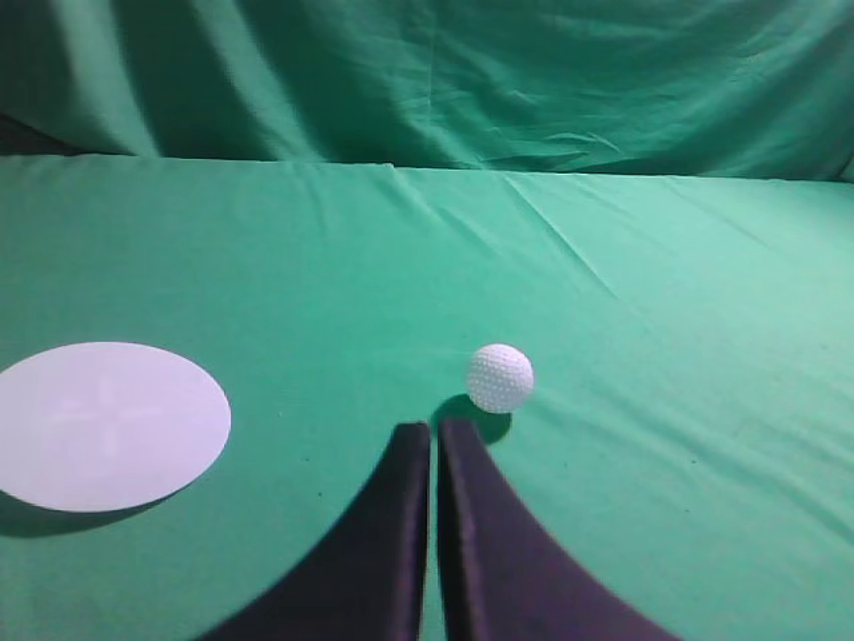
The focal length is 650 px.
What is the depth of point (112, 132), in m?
0.660
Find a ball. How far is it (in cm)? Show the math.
Location: (499, 381)
Edges: (500, 343), (500, 413)
Size in the image = 413 - 343 = 70 px
Real size ~ 4.0 cm
Depth = focal length * real size / size in the image = 650 * 4.0 / 70 = 37.1 cm
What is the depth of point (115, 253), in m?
0.493
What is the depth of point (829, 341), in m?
0.516
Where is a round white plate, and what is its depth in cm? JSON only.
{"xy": [111, 426], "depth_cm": 33.1}
